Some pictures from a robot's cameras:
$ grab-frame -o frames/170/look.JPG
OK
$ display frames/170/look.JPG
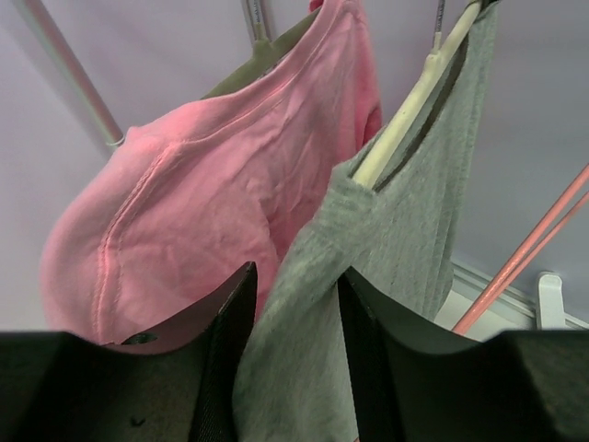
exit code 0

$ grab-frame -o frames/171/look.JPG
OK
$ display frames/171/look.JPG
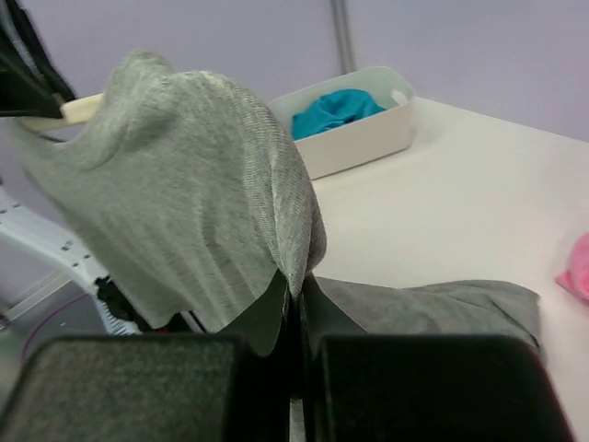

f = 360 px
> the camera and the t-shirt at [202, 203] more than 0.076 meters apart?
Yes
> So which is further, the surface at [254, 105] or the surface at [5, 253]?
The surface at [5, 253]
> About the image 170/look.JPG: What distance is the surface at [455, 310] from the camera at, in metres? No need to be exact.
0.54 meters
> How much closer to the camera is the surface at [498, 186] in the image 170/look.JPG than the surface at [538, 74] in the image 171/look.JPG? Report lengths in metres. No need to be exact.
0.17 meters
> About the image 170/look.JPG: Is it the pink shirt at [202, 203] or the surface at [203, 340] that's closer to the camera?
The surface at [203, 340]
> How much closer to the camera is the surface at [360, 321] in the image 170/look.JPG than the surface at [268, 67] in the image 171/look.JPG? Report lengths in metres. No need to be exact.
0.78 meters
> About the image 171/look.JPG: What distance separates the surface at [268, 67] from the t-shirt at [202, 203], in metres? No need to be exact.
0.81 meters
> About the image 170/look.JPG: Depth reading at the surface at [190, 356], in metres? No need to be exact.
0.06 meters
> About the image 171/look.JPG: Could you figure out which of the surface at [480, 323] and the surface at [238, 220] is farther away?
The surface at [480, 323]
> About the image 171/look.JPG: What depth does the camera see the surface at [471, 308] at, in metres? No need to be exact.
0.48 meters
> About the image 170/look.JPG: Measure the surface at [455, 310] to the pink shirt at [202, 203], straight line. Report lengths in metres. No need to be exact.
0.48 meters
